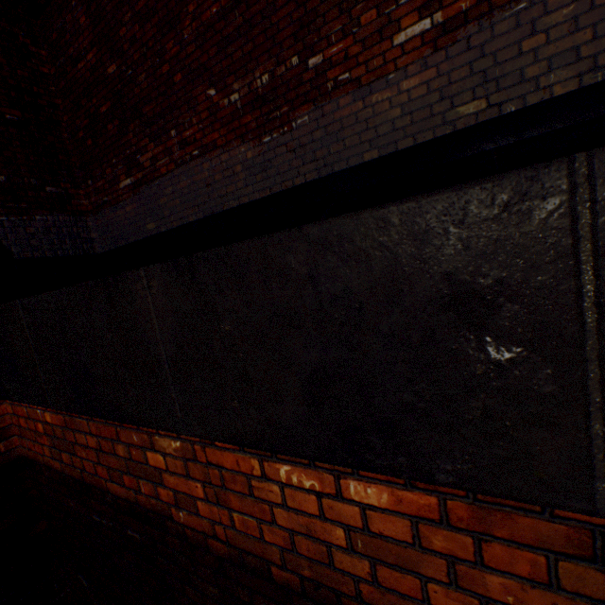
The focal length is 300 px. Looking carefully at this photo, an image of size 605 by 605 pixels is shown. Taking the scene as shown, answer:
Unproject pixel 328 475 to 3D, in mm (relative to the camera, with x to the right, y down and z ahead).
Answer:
(86, 568, 996)

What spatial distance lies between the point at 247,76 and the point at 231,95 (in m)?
0.28

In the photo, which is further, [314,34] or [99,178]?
[99,178]

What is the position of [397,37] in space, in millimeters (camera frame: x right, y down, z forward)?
(800, -2234, 2549)

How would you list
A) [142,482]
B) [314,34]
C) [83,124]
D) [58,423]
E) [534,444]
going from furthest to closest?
1. [83,124]
2. [314,34]
3. [58,423]
4. [142,482]
5. [534,444]

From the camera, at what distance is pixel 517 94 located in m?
2.26

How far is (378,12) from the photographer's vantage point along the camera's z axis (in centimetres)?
258

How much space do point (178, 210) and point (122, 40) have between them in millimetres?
2353

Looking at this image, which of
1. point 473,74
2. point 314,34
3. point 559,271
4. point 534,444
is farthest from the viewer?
point 314,34

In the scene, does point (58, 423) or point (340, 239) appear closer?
point (340, 239)

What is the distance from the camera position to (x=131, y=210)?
4.71 meters

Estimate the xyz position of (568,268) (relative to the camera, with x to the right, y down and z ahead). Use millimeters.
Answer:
(477, -60, 542)

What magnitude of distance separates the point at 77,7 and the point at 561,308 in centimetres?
684

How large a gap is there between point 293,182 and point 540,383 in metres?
3.11

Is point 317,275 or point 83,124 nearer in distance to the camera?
point 317,275

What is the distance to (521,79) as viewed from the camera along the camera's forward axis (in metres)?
2.23

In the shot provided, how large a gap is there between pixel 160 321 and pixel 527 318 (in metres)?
1.14

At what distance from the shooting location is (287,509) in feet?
3.69

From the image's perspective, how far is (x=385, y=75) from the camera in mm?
2650

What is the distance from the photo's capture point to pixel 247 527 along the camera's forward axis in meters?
1.27

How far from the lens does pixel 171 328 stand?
1.13m

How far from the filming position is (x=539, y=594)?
0.75 meters

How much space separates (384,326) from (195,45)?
4.40 metres
